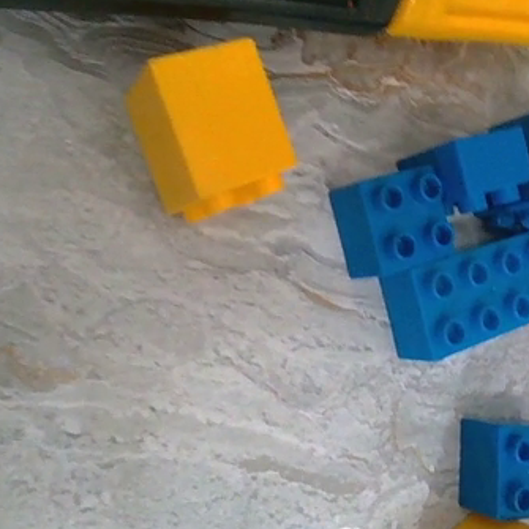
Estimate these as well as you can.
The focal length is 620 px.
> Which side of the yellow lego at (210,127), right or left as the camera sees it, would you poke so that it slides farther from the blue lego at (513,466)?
Right
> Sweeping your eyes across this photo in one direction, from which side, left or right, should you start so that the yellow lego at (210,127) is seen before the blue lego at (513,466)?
Left
